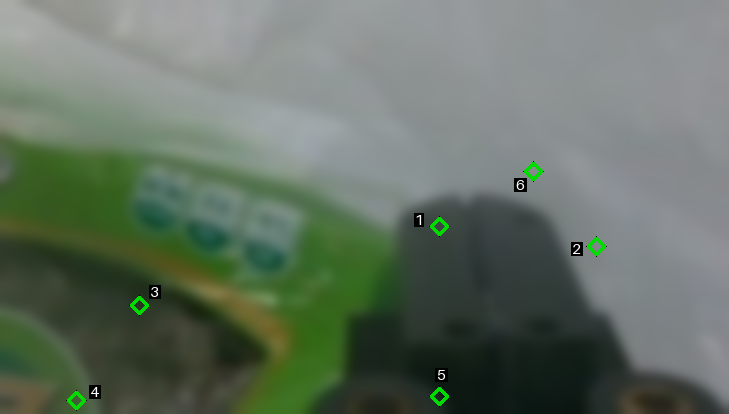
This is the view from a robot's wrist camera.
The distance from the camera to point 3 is 13.2 cm.
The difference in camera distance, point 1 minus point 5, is 2.6 cm.
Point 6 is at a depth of 14.1 cm.
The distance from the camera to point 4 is 13.0 cm.
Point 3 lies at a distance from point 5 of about 7.4 cm.
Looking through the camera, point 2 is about 13.2 cm away.
